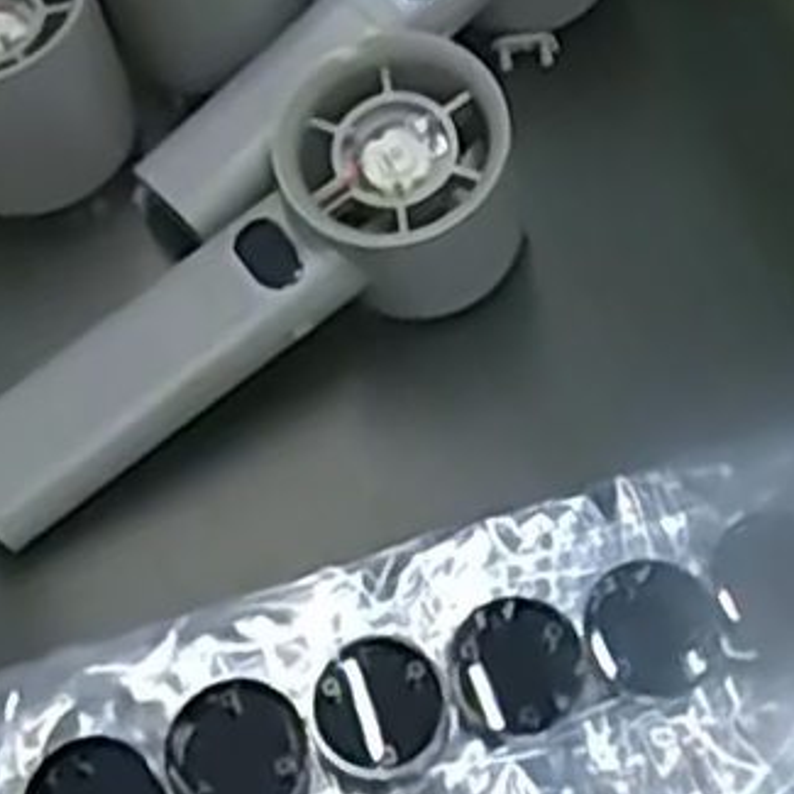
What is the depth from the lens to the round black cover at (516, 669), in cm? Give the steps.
Edges: (516, 596), (516, 738)
True size parallel to the image plane ≈ 3.1 cm
Size in the image = 738 − 596 = 142 px
Focal length ≈ 1540 px
Depth = focal length × true size ÷ size in the image = 1540 × 3.1 ÷ 142 = 33.6 cm
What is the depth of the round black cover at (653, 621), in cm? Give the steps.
Edges: (653, 559), (653, 698)
True size parallel to the image plane ≈ 3.1 cm
Size in the image = 698 − 559 = 139 px
Depth = focal length × true size ÷ size in the image = 1540 × 3.1 ÷ 139 = 34.3 cm
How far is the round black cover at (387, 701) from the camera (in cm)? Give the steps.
Edges: (379, 635), (379, 783)
True size parallel to the image plane ≈ 3.2 cm
Size in the image = 783 − 635 = 148 px
Depth = focal length × true size ÷ size in the image = 1540 × 3.2 ÷ 148 = 33.3 cm
